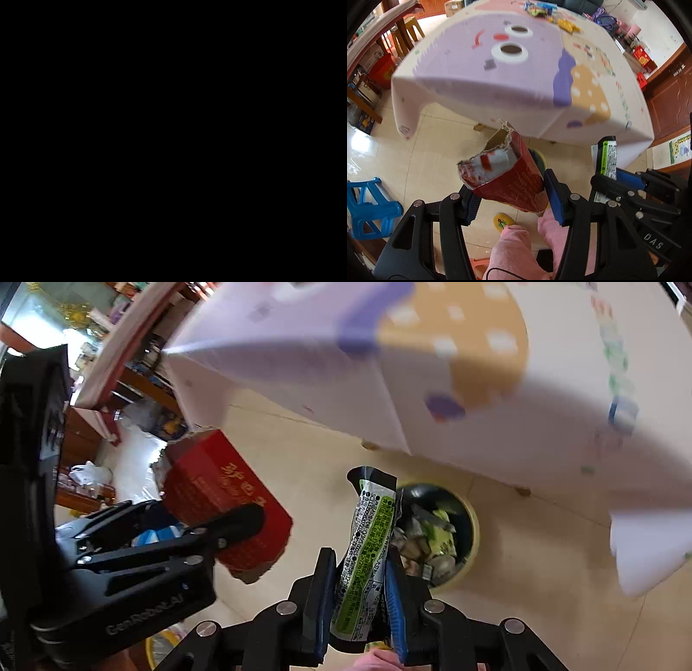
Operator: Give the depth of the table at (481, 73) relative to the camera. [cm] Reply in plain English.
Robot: 19.6 cm from the camera.
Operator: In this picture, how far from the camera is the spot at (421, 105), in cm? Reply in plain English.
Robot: 28.3 cm.
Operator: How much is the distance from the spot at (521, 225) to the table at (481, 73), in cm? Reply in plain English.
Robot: 85.0 cm
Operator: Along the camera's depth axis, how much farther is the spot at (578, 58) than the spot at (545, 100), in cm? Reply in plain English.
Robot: About 5.2 cm further away.
